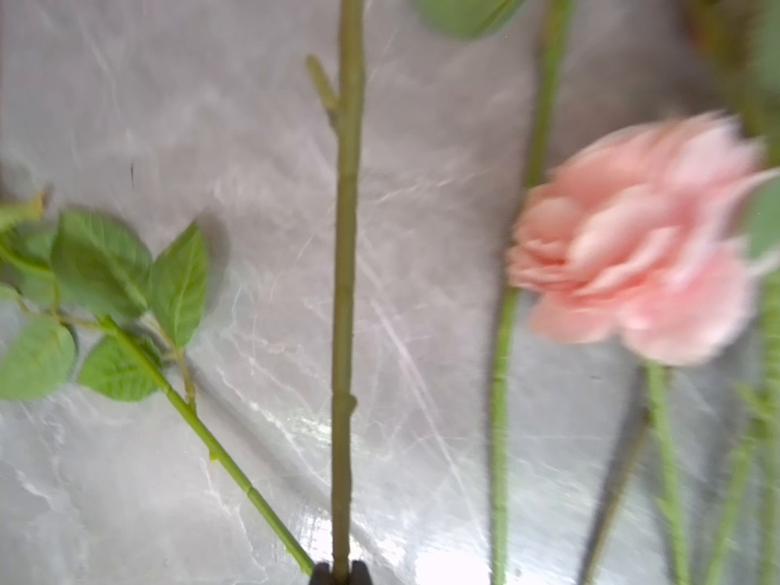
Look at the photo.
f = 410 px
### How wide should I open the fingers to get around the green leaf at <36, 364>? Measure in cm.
3.4 cm

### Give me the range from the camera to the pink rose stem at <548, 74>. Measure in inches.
6.0 in

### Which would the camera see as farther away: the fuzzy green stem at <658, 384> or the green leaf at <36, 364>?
the green leaf

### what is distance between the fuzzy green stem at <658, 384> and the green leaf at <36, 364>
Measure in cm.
28.0 cm

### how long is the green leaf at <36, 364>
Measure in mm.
48 mm

